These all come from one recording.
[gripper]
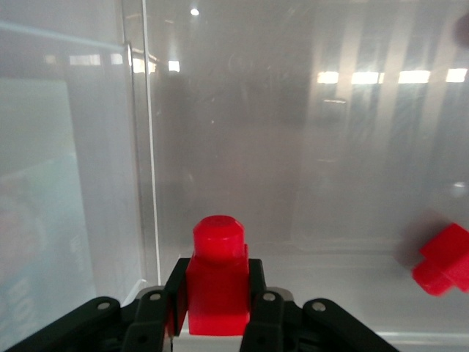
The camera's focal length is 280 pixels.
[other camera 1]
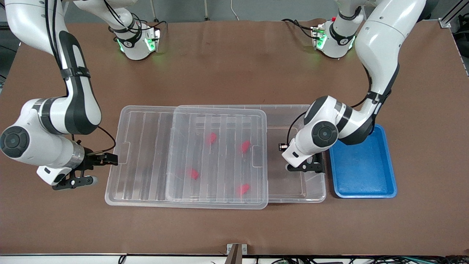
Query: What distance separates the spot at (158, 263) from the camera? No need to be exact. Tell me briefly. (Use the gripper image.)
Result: About 249 mm from the camera.
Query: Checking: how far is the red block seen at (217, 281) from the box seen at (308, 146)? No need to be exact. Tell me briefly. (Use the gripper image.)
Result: Somewhere around 127 mm.
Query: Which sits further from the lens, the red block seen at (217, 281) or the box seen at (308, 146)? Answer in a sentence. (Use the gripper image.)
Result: The farther one is the box.
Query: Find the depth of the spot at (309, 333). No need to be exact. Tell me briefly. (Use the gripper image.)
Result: Roughly 104 mm.
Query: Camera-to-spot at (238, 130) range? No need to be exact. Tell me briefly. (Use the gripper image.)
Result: Depth: 213 mm.
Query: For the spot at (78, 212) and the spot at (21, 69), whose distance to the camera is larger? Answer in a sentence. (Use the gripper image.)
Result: The spot at (78, 212) is deeper.
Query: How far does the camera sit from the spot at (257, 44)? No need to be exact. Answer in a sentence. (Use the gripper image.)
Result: That's 195 mm.
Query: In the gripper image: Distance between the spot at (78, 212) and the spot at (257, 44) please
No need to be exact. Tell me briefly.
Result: ~179 mm
